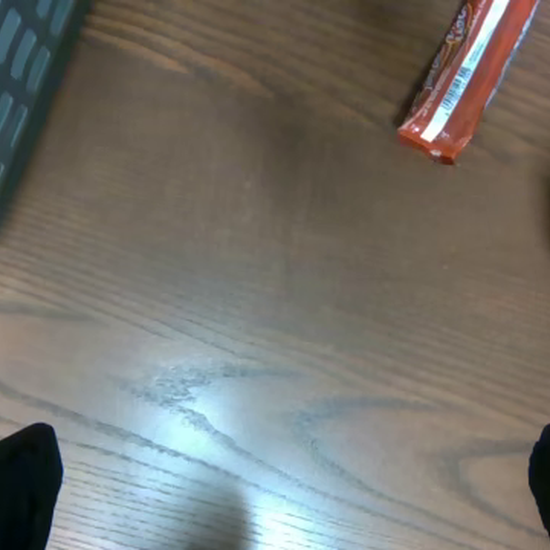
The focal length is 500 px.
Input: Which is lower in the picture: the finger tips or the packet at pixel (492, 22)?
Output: The finger tips are lower in the picture.
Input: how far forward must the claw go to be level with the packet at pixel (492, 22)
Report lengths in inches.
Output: 11.5 inches forward.
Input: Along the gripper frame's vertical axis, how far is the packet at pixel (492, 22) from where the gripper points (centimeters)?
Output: It's 8.0 centimeters up in the gripper's frame.
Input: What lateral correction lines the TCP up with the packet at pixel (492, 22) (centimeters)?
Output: That's 13.1 centimeters to the right.
